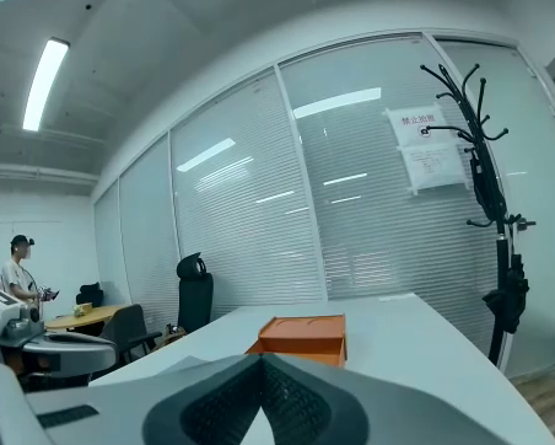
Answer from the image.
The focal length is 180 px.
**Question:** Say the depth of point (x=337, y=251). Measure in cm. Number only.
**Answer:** 98

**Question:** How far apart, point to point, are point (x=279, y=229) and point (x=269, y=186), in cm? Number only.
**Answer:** 28

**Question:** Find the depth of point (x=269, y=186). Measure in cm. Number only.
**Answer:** 117

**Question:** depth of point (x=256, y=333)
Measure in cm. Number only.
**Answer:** 64

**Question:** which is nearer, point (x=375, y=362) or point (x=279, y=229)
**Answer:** point (x=375, y=362)

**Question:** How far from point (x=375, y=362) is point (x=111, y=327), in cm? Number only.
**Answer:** 186

